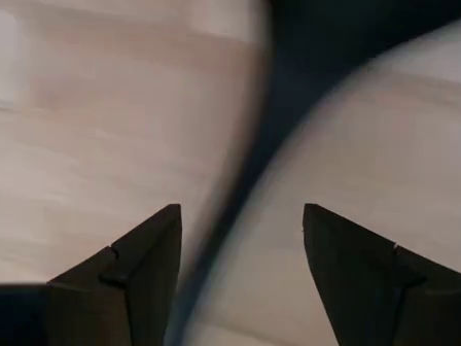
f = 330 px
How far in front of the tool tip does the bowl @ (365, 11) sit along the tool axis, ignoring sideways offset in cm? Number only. 4.3
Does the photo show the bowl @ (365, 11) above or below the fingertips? above
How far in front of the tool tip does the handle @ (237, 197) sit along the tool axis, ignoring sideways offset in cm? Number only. 4.4
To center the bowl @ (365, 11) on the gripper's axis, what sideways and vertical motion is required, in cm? 4.8 right, then 6.7 up
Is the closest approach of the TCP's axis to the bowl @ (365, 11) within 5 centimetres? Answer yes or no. no
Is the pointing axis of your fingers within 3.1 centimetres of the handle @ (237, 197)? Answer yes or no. yes
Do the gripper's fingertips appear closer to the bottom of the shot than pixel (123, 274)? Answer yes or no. no
